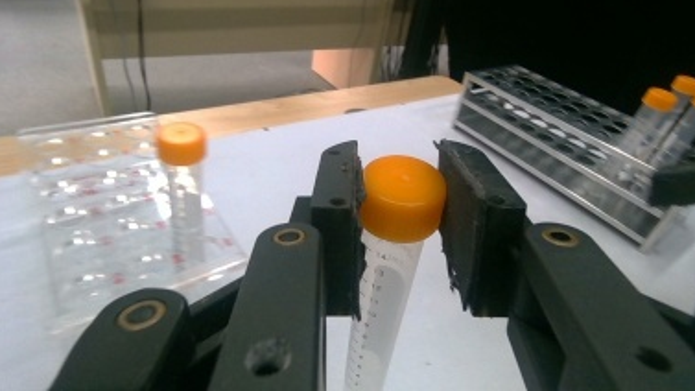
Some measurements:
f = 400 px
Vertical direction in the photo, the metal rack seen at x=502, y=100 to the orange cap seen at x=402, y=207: down.
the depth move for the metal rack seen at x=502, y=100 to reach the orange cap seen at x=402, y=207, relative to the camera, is closer
